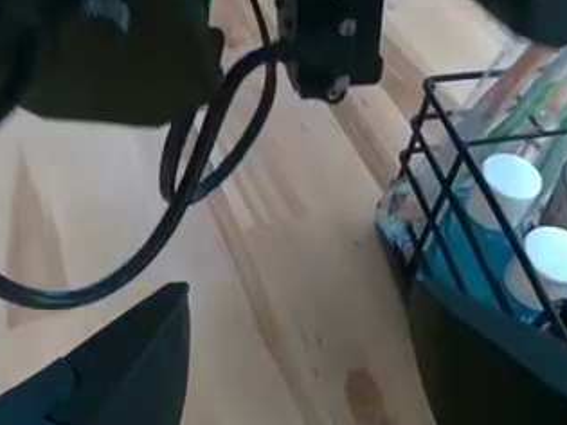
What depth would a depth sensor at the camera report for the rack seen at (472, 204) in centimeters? about 22.9 cm
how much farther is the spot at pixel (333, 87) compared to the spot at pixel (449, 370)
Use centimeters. about 10.9 cm
